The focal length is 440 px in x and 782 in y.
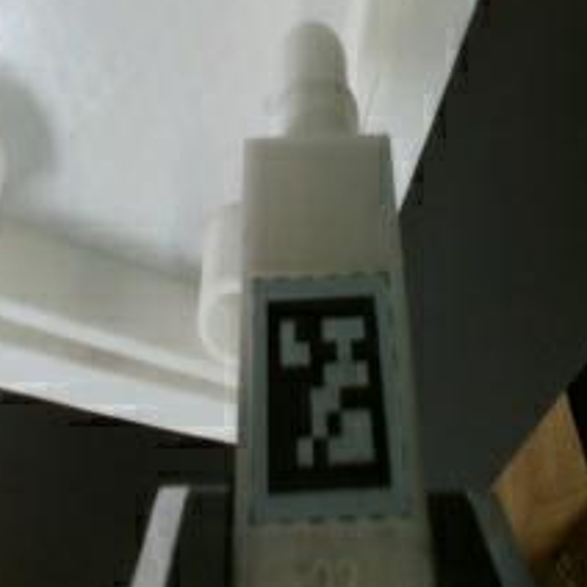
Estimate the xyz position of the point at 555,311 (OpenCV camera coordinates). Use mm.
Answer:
(137, 5, 229)

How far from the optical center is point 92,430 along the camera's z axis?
0.881 feet

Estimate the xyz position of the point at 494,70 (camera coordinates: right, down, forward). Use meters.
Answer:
(0.076, -0.048, 0.167)

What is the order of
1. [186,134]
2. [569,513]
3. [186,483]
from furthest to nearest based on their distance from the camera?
1. [569,513]
2. [186,483]
3. [186,134]

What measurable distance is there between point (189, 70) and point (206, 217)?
4.0 cm

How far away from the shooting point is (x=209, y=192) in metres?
0.181

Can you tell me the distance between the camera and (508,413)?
0.269 metres

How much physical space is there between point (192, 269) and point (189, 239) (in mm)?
10

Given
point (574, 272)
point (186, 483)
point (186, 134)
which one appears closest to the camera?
point (186, 134)

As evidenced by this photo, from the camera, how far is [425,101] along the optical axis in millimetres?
138

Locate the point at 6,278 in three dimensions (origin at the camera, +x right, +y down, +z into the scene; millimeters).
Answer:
(-113, -3, 174)

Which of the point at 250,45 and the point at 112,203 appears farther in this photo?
the point at 112,203

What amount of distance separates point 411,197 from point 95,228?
5.40 inches

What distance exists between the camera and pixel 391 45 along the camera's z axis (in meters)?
0.131

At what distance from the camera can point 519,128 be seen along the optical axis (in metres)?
0.178

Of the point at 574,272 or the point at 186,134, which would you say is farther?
the point at 574,272

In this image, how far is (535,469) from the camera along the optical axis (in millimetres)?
1835

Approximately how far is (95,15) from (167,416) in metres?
0.107

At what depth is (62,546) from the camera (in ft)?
1.102

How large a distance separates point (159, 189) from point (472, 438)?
212 millimetres

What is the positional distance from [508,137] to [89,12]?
0.528 ft

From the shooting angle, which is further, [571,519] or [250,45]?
[571,519]

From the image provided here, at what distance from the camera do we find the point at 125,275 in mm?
189
